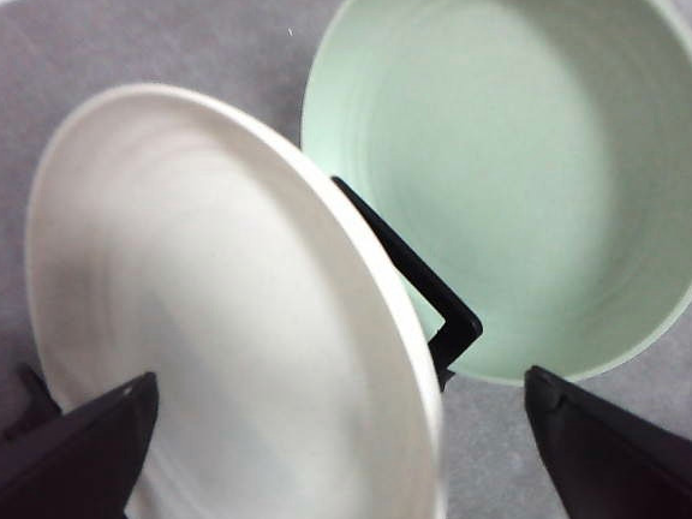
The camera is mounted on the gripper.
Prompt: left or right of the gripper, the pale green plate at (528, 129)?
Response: right

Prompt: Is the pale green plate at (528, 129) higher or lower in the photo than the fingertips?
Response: higher

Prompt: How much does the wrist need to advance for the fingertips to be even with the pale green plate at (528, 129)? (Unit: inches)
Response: 5.7 inches

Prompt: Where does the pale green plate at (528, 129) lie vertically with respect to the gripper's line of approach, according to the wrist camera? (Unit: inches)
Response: up 1.9 inches

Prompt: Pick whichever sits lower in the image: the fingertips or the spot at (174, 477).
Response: the spot at (174, 477)

